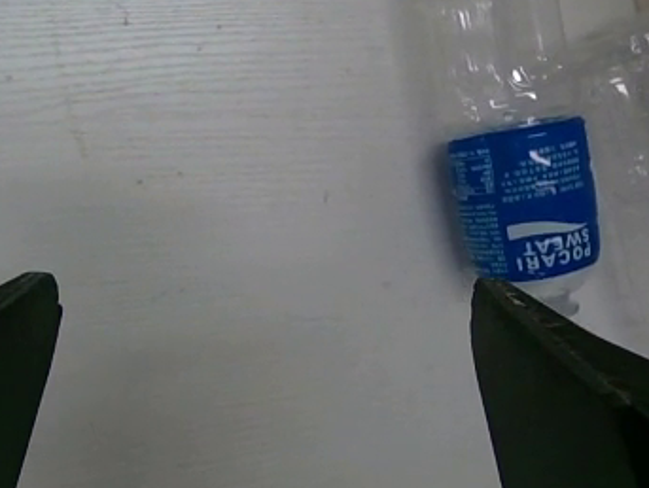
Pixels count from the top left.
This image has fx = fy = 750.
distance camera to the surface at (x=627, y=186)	42 cm
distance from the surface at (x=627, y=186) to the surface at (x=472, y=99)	11 cm
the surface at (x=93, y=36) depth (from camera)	33 cm
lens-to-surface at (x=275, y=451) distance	37 cm
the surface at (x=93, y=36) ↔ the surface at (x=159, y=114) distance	5 cm
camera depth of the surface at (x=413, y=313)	39 cm
